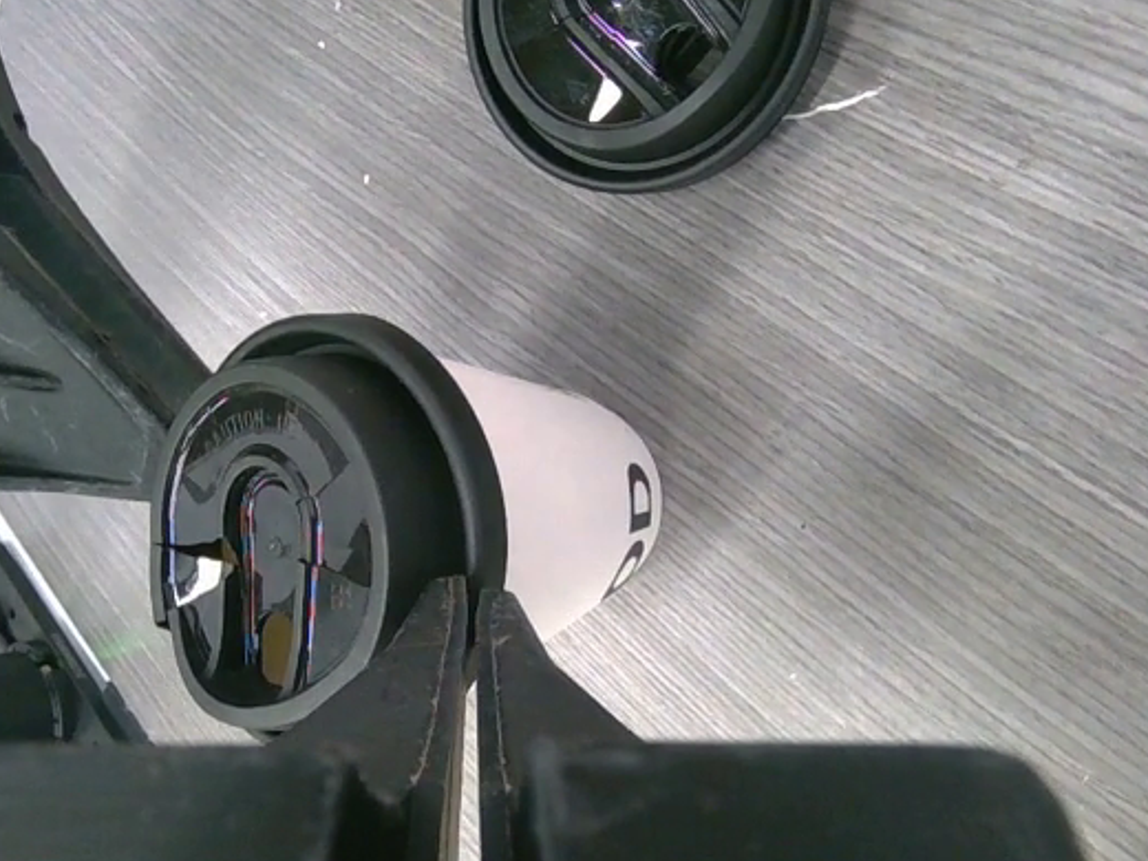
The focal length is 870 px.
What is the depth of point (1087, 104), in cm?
18.4
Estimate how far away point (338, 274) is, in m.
0.32
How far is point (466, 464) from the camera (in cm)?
15.0
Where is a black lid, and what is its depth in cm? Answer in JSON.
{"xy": [632, 84], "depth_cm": 20.4}
